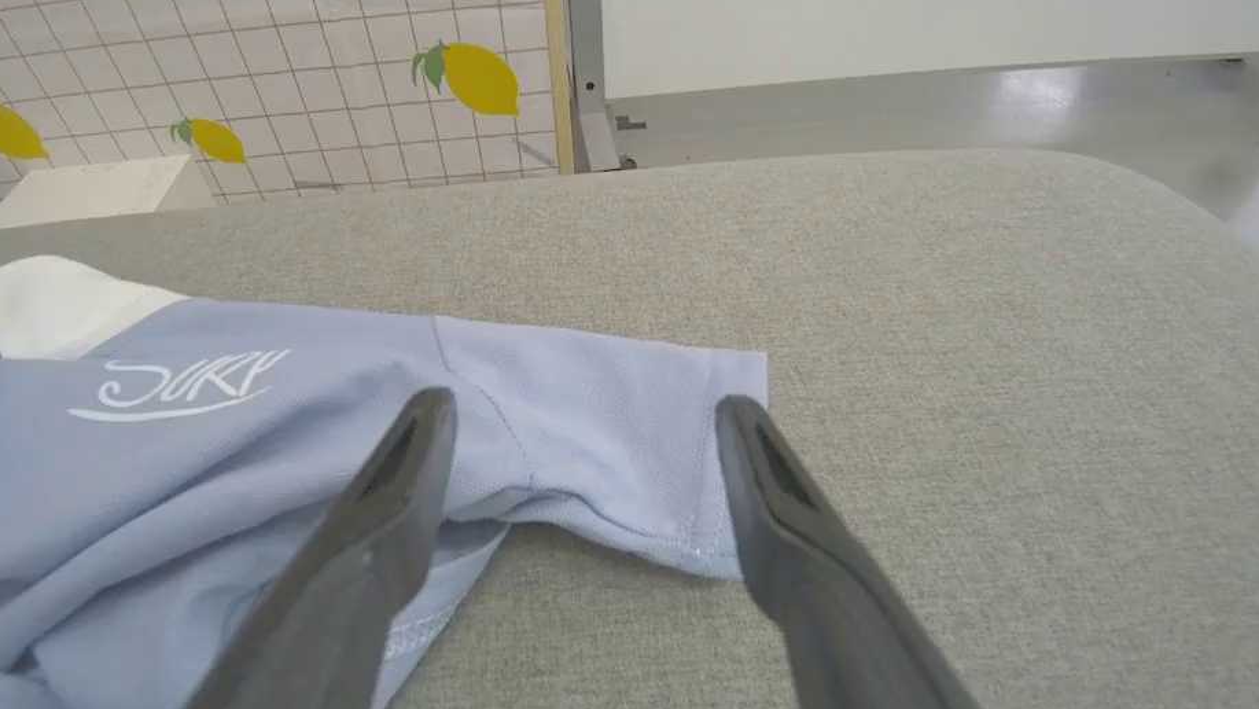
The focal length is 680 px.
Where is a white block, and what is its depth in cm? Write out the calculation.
Position in the image: (154, 183)
Opposite edges: (2, 201), (205, 179)
Span in pixels = √((205 − 2)² + (201 − 179)²) = 204 px
Real span ≈ 24.2 cm
Depth = focal length × real span ÷ span in pixels = 680 × 24.2 ÷ 204 = 80.7 cm
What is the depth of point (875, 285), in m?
0.27
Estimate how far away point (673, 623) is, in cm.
17.1
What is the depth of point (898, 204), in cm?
30.7
